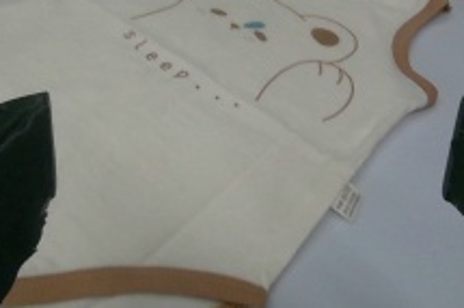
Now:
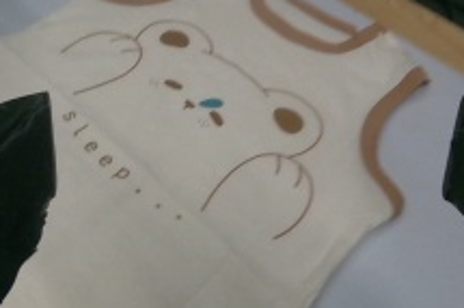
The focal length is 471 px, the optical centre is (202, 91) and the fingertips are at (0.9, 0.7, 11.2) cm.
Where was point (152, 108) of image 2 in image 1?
[202, 29]
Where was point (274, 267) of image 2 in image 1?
[326, 139]
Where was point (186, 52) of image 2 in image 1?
out of view
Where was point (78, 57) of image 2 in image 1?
out of view
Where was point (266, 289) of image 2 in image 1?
[321, 154]
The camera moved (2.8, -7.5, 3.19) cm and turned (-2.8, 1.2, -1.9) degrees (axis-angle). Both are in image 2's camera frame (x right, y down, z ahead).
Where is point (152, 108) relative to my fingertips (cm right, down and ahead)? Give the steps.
Same point in image 1: (202, 29)
Lens distortion: small
Corrected for the turn = (202, 29) rotated by (2.8, -1.2, 1.9) degrees = (195, 5)
Shift in y = 5 - 108 = -103 px
Pixels from centre = 5 - 91 = -86 px
Depth = (focal length · move down - pixels from centre · move ahead) / shift = (471 · (-7.5) - (-86) · 3.19) / (-103) = (-3532.5 - (-274.34)) / (-103) = -3258.16 / (-103) = 31.6 cm
Right of the camera = (x - centre x) · depth / focal length = (152 - 202) · 31.6 / 471 = -3.4 cm
Down from the camera = (y - centre y) · depth / focal length = (108 - 91) · 31.6 / 471 = 1.1 cm
From the fingertips = (right, down, depth) - fingertips = (-3.4, 1.1, 31.6) - (0.9, 0.7, 11.2) = (-4.3, 0.4, 20.4) cm
Would the fingertips close on that exact spot? no
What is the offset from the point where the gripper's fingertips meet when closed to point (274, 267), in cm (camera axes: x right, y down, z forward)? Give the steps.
Same point in image 1: (326, 139)
Lens distortion: small
Corrected for the turn = (326, 139) rotated by (2.8, -1.2, 1.9) degrees = (314, 120)
Shift in y = 120 - 267 = -147 px
Pixels from centre = 120 - 91 = 29 px
Depth = (focal length · move down - pixels from centre · move ahead) / shift = (471 · (-7.5) - 29 · 3.19) / (-147) = (-3532.5 - 92.51) / (-147) = -3625.01 / (-147) = 24.7 cm
Right of the camera = (x - centre x) · depth / focal length = (274 - 202) · 24.7 / 471 = 3.8 cm
Down from the camera = (y - centre y) · depth / focal length = (267 - 91) · 24.7 / 471 = 9.2 cm
From the fingertips = (right, down, depth) - fingertips = (3.8, 9.2, 24.7) - (0.9, 0.7, 11.2) = (2.9, 8.5, 13.5) cm
Would the fingertips close on that exact spot? no
